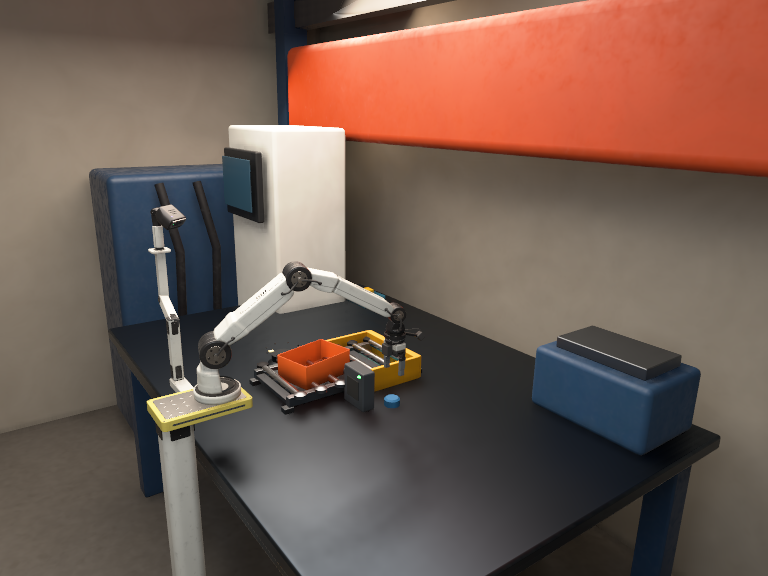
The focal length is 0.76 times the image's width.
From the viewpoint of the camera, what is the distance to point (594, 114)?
187.4cm

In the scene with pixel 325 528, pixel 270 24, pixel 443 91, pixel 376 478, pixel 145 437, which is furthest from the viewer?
pixel 270 24

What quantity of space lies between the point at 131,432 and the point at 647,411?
2.90 meters

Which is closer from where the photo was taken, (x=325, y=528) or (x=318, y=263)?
(x=325, y=528)

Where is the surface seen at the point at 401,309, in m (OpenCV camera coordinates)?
(0.055, 0.067, 1.850)

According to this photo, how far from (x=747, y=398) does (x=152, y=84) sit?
338.1cm

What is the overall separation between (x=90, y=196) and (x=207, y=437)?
2194 millimetres

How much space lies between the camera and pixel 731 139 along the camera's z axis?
156.0 cm

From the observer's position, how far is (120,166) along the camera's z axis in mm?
3476

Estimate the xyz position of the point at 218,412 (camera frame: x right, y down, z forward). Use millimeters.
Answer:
(-469, 353, 1677)

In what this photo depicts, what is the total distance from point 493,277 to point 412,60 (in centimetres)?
113.8

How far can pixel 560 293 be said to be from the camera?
270.9 centimetres

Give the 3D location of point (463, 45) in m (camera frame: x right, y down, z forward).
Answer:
(0.307, -0.936, 2.282)

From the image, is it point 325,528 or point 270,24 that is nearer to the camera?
point 325,528

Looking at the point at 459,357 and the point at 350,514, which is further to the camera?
the point at 459,357

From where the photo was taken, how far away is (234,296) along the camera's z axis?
350.5cm

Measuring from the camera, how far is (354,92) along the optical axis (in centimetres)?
292.0

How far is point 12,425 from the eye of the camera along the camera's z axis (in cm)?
346.8

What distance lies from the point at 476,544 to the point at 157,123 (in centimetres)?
309.6

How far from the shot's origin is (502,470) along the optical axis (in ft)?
5.55

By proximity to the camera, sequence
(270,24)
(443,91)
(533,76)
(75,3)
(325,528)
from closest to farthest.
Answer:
(325,528)
(533,76)
(443,91)
(75,3)
(270,24)

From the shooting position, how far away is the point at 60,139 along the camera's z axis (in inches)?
128.51

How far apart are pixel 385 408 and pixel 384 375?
0.16 meters
